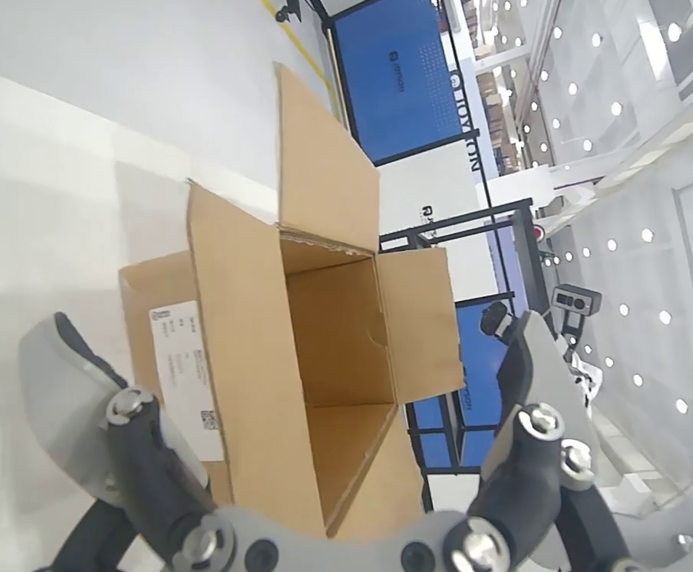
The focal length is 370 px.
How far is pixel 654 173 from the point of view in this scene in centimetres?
467.4

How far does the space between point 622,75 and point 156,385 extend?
6.037m

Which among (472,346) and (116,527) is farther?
(472,346)

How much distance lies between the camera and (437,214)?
10.604ft

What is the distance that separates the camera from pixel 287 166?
0.279 metres

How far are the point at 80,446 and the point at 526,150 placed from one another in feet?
22.619

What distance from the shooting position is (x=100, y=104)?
104.7 centimetres

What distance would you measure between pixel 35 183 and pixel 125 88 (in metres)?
1.140

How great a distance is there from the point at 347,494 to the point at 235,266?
0.763 ft

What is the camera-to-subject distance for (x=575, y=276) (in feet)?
20.194

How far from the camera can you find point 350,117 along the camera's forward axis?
3536 millimetres

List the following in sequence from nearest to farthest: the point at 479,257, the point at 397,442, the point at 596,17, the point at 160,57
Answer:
the point at 397,442
the point at 160,57
the point at 479,257
the point at 596,17

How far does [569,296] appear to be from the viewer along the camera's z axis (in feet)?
1.958

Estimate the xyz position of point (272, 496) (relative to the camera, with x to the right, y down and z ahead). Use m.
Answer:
(-0.035, 0.101, 0.171)

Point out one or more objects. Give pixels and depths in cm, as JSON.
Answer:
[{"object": "box", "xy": [230, 317], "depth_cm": 16.7}]

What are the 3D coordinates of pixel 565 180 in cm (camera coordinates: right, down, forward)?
(305.6, -147.0, 513.6)

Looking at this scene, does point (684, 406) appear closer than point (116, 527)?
No

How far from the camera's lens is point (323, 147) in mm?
349
